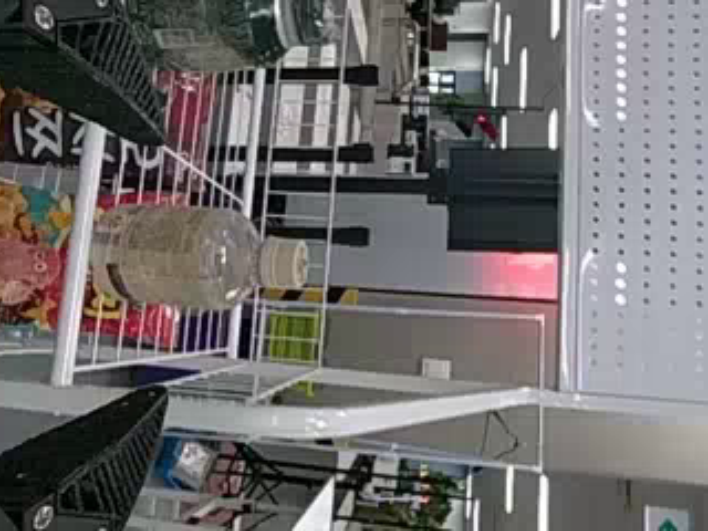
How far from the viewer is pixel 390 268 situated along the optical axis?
2216 millimetres

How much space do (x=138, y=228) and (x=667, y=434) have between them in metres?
2.256

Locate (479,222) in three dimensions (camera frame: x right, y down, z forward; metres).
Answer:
(0.384, -0.133, 1.475)

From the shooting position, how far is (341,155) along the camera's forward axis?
69.71 inches

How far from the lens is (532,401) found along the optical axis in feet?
1.536

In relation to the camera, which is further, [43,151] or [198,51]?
[43,151]

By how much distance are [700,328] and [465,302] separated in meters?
1.693

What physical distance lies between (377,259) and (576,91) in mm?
1748

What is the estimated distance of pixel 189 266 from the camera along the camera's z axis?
277 mm

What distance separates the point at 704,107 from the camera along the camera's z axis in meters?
0.485

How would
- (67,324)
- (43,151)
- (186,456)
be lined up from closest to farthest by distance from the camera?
(67,324)
(43,151)
(186,456)

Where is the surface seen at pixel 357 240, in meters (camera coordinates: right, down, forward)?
(0.012, -0.092, 1.736)

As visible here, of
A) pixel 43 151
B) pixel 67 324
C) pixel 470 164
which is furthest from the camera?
pixel 470 164

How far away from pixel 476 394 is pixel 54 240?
17.11 inches

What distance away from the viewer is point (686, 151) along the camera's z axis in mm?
481

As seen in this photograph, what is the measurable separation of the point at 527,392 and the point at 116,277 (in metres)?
0.378

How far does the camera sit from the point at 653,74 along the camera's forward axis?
49.5 centimetres

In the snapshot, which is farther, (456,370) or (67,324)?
(456,370)

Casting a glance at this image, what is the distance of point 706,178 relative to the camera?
47.6 cm

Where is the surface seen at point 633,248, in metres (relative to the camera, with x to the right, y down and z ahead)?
(0.280, -0.017, 0.476)

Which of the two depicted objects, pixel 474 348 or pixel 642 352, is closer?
pixel 642 352

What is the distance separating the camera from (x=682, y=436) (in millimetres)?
1905

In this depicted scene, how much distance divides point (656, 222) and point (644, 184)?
40mm
